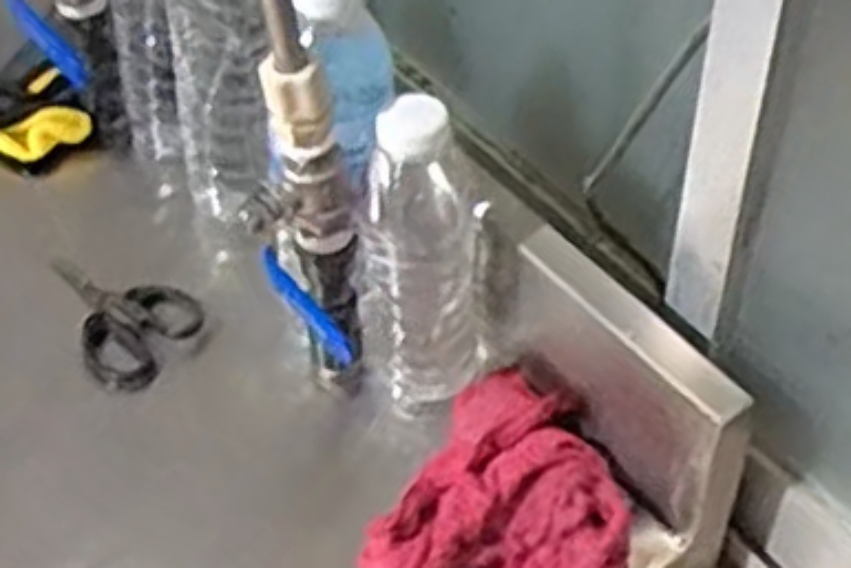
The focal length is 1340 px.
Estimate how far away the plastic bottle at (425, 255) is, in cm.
63.5
